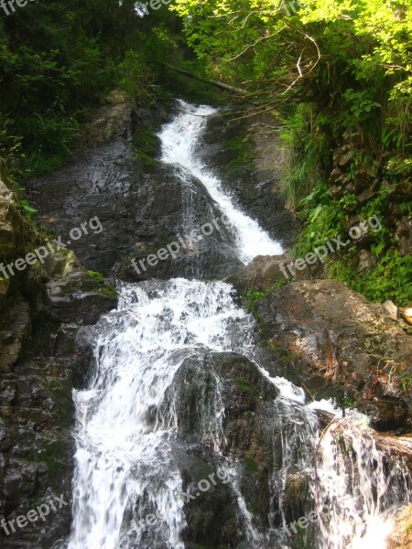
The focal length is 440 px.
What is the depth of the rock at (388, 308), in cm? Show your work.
Endpoints: (382, 303), (397, 318)
True size ~ 30.8 cm
Size in the image = sqrt((397 - 382)**2 + (318 - 303)**2) = 21 px
Distance = focal length * true size / size in the image = 440 * 30.8 / 21 = 645.3 cm
